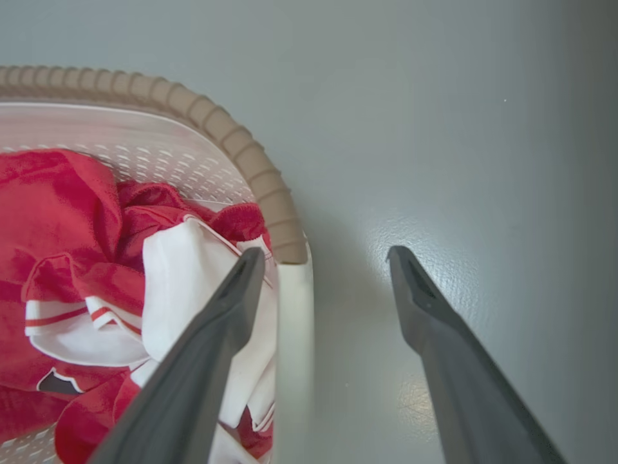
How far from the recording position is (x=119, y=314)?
143 millimetres

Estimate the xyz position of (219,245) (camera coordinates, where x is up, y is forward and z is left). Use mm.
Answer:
(-7, 156, 44)

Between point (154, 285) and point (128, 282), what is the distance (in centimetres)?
1.7

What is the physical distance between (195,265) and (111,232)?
63mm

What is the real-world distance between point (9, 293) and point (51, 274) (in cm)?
7.3

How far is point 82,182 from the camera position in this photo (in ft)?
0.549

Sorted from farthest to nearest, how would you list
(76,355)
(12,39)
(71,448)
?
1. (12,39)
2. (71,448)
3. (76,355)

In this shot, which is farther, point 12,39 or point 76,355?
point 12,39

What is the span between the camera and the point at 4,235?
16.4cm

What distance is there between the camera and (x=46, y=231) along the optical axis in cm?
16.2

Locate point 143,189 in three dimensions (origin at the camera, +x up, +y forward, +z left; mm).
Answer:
(25, 183, 96)

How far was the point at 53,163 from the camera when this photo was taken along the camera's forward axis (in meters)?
0.167

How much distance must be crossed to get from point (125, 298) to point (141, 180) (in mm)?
71

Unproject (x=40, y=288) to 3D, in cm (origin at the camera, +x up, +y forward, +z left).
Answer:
(-2.5, 13.6, 11.7)

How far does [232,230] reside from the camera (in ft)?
0.604

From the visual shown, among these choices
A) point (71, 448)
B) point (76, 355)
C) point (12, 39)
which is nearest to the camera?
point (76, 355)

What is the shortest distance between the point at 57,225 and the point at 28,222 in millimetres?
18

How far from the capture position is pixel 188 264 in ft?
0.476

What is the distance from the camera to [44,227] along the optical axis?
0.532ft

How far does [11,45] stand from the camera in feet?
0.920

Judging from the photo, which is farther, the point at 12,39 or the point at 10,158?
the point at 12,39
